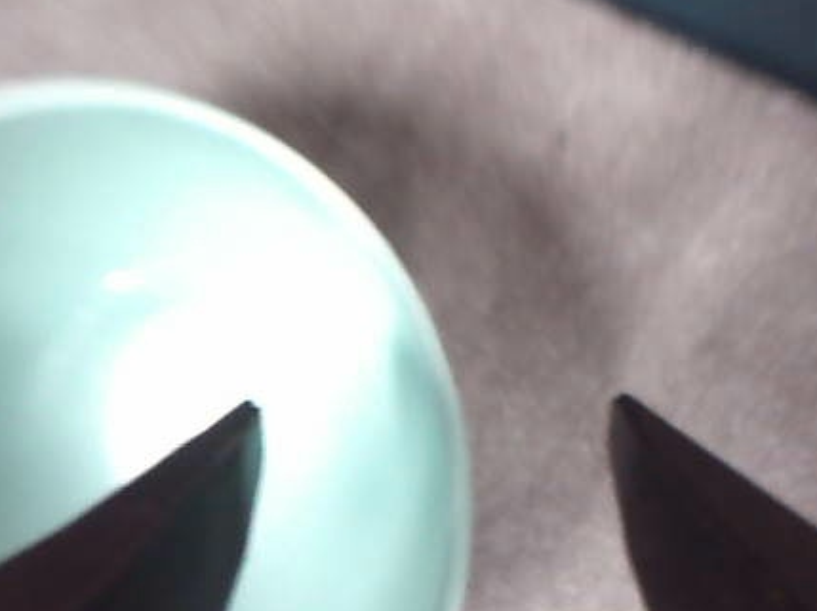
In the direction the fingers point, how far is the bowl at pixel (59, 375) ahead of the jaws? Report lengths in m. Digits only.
0.047

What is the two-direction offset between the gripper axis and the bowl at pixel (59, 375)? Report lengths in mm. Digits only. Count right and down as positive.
-76, 20

